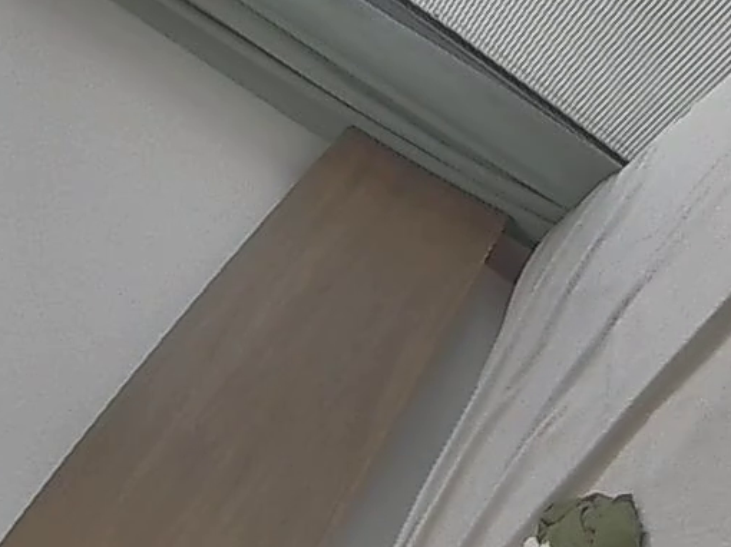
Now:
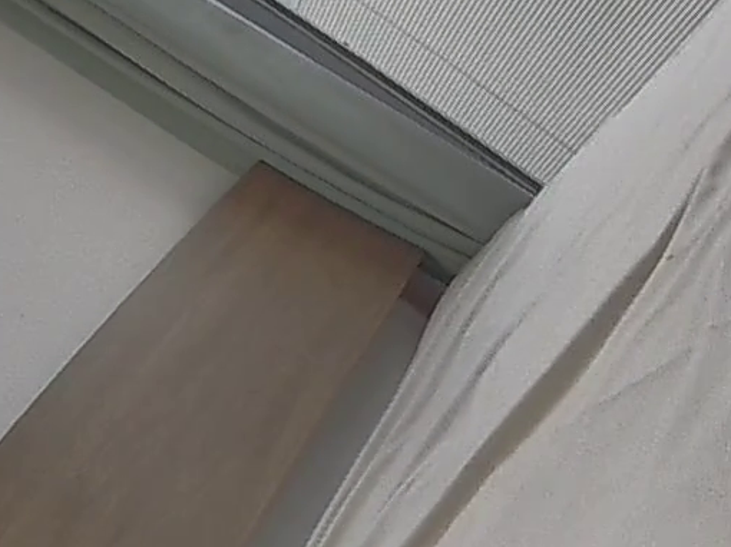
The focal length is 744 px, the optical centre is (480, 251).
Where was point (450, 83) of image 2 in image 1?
[541, 55]
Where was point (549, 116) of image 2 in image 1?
[637, 89]
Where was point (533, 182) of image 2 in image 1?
[615, 151]
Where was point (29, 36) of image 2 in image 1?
[116, 1]
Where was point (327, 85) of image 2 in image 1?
[427, 54]
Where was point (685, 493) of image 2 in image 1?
out of view
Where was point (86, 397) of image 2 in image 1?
[201, 350]
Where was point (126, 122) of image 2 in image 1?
[217, 86]
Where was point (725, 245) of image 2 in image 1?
out of view
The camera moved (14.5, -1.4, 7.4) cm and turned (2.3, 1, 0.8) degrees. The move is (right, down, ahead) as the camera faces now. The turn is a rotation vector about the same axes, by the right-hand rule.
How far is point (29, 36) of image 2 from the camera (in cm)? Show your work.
In image 1: (116, 1)
Lens distortion: too large to triangulate
Depth ≈ 144.6 cm
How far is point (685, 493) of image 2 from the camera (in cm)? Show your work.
In image 1: out of view, so can't triangulate
Depth ≈ 32.2 cm
